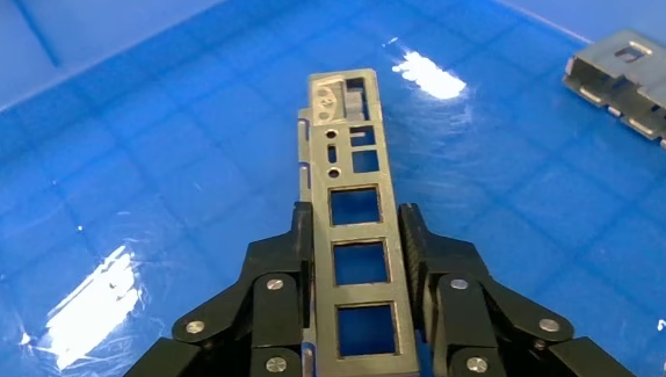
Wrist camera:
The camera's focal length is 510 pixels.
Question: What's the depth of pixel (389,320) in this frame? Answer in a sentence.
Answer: Pixel (389,320) sits 0.143 m from the camera.

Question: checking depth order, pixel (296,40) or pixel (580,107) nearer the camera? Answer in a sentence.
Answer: In this photo, of pixel (296,40) and pixel (580,107), the one closer to the camera is pixel (580,107).

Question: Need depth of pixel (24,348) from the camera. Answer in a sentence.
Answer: Seen from the camera, pixel (24,348) lies at a depth of 0.167 m.

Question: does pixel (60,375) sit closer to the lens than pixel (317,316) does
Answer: No.

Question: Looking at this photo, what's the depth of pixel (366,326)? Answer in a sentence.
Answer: Pixel (366,326) is at a depth of 0.142 m.

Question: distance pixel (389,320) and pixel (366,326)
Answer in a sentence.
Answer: The distance from pixel (389,320) to pixel (366,326) is 0.007 m.

